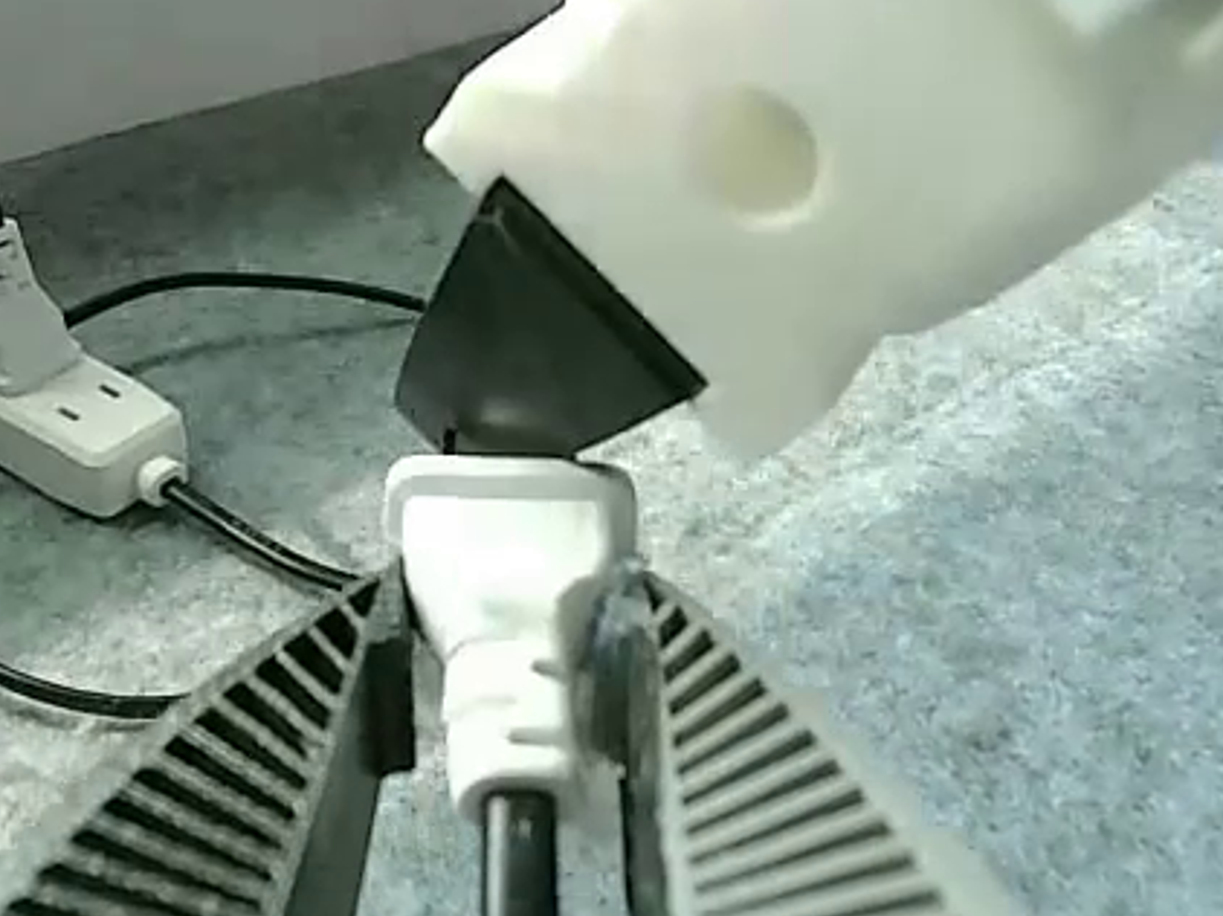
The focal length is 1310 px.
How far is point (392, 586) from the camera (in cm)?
12.7
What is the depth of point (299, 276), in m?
0.396
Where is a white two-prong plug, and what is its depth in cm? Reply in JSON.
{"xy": [505, 540], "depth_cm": 12.6}
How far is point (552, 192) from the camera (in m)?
0.102
